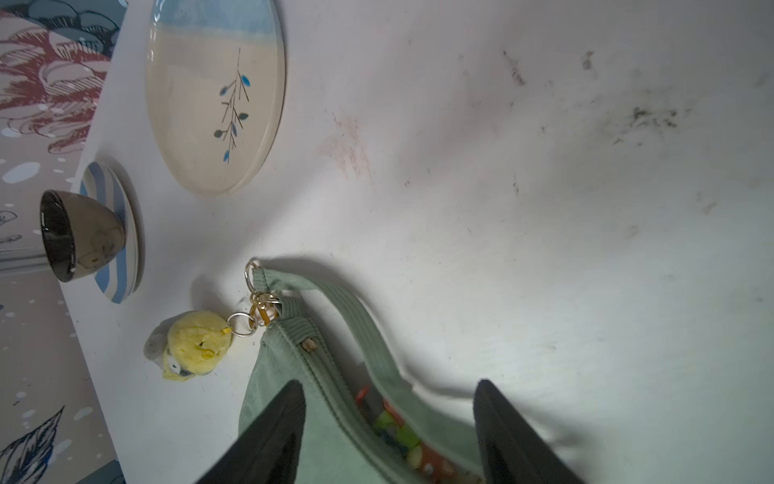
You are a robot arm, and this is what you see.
Q: how far ahead along the gripper direction is the strap at pixel 447,436
[cm]
A: 4.8 centimeters
Q: how far ahead along the gripper direction is the bag at pixel 342,456
[cm]
A: 4.2 centimeters
Q: Sideways adjustment for the bag at pixel 342,456? [cm]
A: Left: 3.2 centimeters
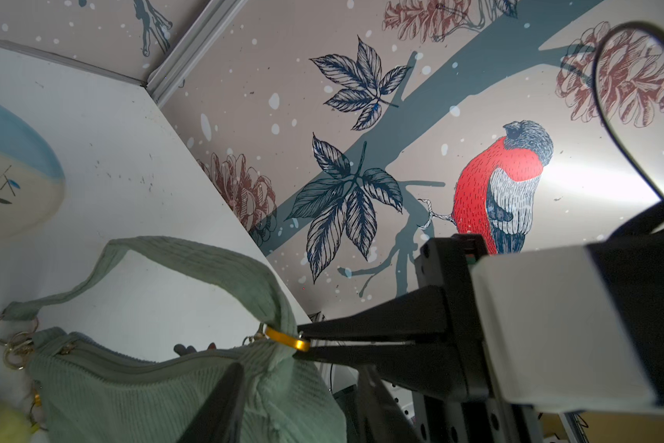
Q: how far ahead along the gripper direction is the bag at pixel 120,405
[cm]
A: 4.1 centimeters
Q: Sideways adjustment for the bag at pixel 120,405? [cm]
A: Left: 12.0 centimeters
